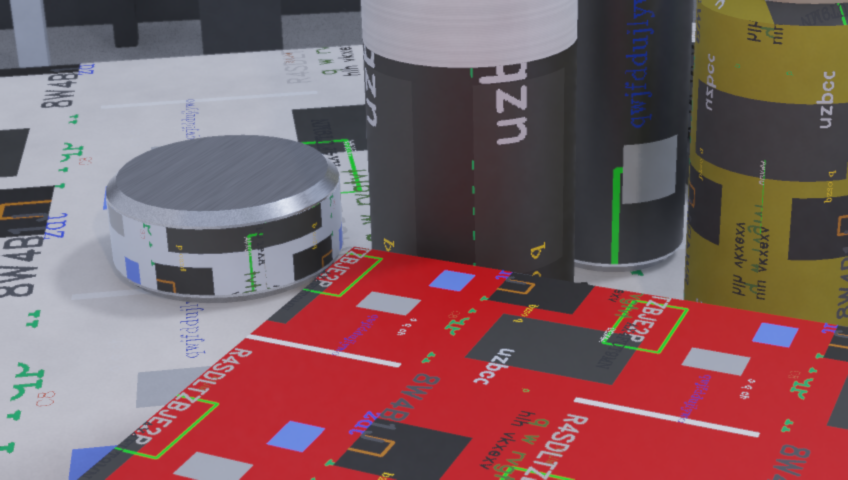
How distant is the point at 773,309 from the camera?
0.46 meters

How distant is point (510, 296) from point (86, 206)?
284 millimetres

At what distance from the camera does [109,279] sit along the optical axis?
0.57 metres

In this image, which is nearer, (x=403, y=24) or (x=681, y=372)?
(x=681, y=372)

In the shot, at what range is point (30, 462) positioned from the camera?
1.484 ft

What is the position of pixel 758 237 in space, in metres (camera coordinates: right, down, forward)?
(0.097, -0.001, 0.449)

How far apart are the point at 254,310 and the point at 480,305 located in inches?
6.41

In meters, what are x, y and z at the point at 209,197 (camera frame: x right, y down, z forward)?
(-0.075, -0.015, 0.544)

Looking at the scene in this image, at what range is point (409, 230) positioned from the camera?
1.422 ft

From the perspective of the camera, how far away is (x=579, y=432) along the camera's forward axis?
33.7cm

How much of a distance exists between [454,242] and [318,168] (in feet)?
0.49

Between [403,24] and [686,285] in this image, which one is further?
[686,285]

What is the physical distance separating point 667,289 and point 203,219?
0.16m

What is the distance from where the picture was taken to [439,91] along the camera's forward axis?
1.352 feet

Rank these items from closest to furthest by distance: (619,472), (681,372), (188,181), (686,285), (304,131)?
(619,472), (681,372), (686,285), (188,181), (304,131)

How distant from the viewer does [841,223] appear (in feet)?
1.46

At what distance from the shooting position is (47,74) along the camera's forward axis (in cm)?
79.9

